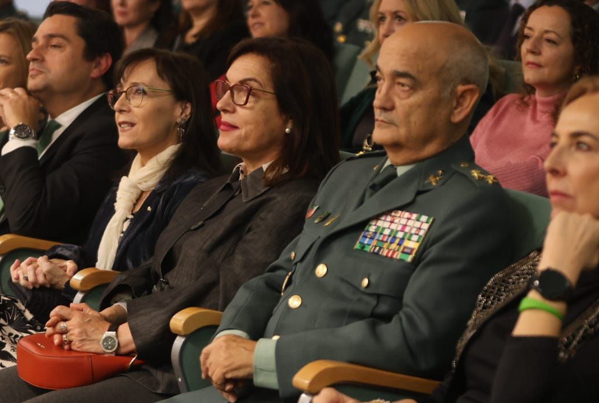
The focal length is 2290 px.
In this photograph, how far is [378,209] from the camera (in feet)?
14.6

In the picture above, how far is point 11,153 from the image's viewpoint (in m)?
6.46

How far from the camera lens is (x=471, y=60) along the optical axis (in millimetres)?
4578

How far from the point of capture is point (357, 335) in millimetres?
4202

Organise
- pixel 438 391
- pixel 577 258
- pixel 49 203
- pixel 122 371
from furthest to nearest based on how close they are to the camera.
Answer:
pixel 49 203
pixel 122 371
pixel 438 391
pixel 577 258

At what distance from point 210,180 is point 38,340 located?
0.73 metres

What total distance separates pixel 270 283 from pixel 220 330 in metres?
0.23

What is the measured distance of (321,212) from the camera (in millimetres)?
4791

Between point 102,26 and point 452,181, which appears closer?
point 452,181

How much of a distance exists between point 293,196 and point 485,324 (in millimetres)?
1264

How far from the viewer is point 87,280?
558cm

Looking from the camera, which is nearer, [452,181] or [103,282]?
[452,181]

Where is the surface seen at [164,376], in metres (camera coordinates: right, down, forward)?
(-0.30, 0.38, 5.02)

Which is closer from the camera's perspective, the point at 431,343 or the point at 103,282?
the point at 431,343

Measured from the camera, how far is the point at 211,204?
212 inches

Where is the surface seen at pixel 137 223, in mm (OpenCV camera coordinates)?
(-411, 55, 5794)

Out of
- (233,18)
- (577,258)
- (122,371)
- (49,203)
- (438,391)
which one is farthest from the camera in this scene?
(233,18)

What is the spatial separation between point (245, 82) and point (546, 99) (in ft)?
3.81

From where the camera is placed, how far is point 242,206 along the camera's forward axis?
17.1ft

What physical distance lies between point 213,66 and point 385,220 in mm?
4187

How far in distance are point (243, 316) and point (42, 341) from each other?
2.15ft

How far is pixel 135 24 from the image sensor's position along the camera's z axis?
9.65 meters

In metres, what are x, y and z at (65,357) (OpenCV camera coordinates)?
(-0.51, 0.34, 4.95)
